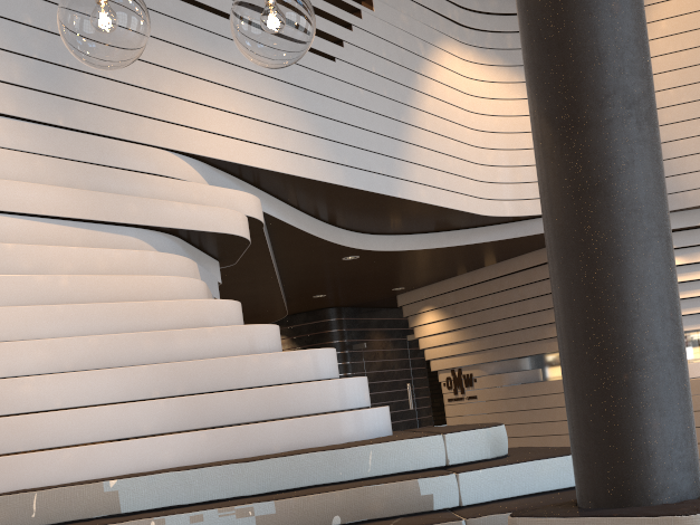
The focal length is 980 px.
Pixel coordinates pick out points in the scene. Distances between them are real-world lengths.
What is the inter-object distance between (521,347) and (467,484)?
342 inches

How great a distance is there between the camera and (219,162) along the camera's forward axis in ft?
23.2

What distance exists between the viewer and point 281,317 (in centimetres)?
1488

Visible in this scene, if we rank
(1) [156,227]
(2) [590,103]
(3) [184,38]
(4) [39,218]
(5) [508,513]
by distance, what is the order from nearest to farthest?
(2) [590,103] → (5) [508,513] → (4) [39,218] → (1) [156,227] → (3) [184,38]

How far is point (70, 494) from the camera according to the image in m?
4.37

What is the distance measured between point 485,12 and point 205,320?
656cm

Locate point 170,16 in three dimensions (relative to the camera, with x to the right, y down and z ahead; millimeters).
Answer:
(-1176, -1591, 6849)

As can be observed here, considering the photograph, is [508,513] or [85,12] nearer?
[85,12]

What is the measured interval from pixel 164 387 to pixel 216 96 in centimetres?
273

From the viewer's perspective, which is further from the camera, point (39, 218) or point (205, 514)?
point (39, 218)

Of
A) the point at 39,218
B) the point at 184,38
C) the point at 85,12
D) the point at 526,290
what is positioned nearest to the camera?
the point at 85,12

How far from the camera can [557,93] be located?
9.73 ft

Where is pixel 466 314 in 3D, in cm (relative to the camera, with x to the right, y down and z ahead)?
(167, 74, 1414)

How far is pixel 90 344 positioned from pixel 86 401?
32 centimetres

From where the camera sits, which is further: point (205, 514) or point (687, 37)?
point (687, 37)

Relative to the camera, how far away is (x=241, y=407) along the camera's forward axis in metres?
5.03

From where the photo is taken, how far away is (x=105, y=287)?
17.8 ft

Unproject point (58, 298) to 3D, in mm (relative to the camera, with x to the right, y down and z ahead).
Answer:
(-1521, 195, 5229)

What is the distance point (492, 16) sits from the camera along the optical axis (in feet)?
36.1

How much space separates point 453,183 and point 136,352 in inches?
214

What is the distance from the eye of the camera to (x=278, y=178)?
7.73 metres

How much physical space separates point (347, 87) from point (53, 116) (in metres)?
3.28

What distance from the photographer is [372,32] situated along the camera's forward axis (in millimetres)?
9088
